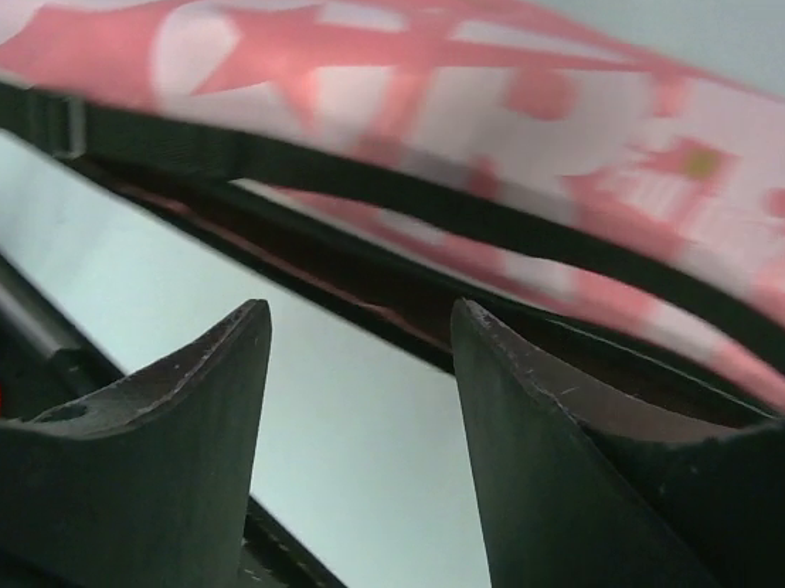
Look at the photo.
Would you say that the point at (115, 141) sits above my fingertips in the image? yes
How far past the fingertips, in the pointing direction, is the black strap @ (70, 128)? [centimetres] 9.2
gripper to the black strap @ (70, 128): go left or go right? left
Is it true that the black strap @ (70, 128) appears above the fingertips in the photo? yes
